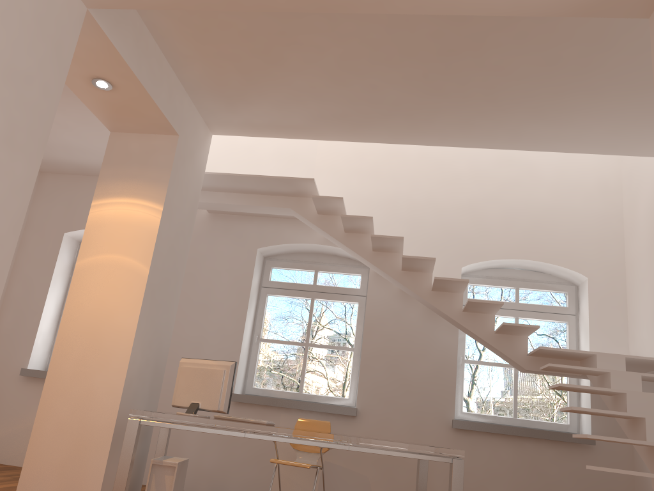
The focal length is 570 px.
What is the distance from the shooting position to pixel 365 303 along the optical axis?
21.3 ft

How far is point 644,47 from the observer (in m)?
3.72

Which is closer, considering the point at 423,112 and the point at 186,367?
the point at 186,367

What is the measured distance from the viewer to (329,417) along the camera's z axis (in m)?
5.82

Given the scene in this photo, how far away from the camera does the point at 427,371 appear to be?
5.85m

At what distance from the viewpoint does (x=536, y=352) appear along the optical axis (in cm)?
492

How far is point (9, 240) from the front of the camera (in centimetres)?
289

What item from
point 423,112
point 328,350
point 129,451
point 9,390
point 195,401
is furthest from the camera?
point 328,350

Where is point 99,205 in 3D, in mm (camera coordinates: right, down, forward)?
(-1893, -332, 4709)

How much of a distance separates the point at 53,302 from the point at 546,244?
570 cm

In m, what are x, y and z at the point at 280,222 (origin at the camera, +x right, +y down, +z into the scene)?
(-0.54, -0.27, 6.57)

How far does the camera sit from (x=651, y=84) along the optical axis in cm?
407

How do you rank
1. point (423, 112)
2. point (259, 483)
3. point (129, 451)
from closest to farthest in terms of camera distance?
point (129, 451) → point (423, 112) → point (259, 483)

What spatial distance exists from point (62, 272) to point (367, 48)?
4800 millimetres

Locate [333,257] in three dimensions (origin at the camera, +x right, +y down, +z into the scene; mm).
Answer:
(80, 148, 6721)

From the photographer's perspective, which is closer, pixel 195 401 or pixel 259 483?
pixel 195 401

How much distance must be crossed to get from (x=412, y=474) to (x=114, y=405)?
117 inches

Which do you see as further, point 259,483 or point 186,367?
point 259,483

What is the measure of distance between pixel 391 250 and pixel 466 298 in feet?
4.54

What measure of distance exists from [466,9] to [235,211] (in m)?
3.69

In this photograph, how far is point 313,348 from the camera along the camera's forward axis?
817 centimetres

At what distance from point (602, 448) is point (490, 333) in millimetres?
1613

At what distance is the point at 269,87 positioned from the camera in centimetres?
470
